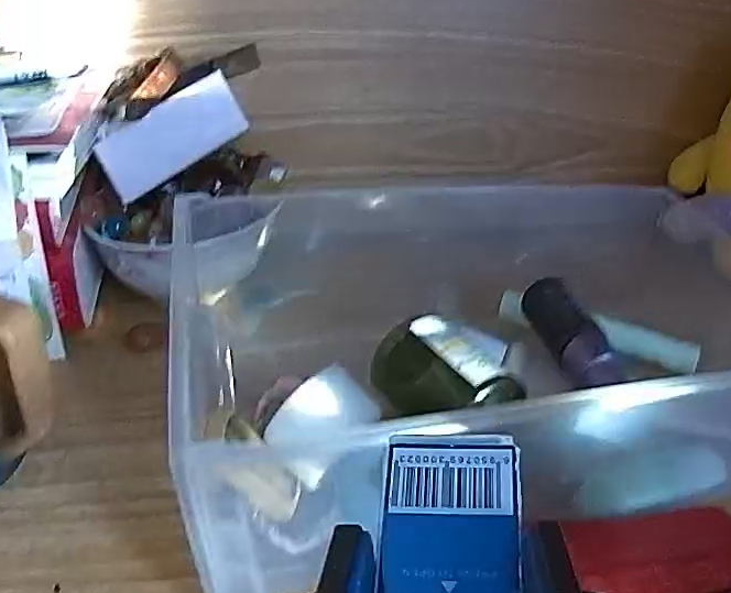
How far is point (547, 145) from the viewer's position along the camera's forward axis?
0.44 m

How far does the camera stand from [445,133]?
420mm

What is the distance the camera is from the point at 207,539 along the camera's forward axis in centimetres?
17.8

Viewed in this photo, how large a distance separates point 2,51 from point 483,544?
0.35m

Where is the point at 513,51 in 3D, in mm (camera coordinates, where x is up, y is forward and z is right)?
(156, 399, 89)

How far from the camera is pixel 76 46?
34.4cm

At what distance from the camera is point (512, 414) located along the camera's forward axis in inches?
7.19

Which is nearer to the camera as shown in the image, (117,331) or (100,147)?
(100,147)

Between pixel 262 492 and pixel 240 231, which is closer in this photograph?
pixel 262 492

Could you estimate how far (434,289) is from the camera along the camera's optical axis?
0.34 meters

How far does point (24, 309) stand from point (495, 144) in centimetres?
32.0

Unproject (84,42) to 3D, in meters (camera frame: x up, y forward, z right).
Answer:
(0.147, 0.344, -0.162)

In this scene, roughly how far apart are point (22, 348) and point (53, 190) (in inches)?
4.54

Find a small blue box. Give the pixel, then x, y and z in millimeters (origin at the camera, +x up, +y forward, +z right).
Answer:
(449, 556), at (-47, 116, 15)

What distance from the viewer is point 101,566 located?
21.6 cm

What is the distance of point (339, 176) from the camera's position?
1.377 feet

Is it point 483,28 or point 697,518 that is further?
point 483,28

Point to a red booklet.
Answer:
(658, 561)

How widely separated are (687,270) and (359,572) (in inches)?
11.35
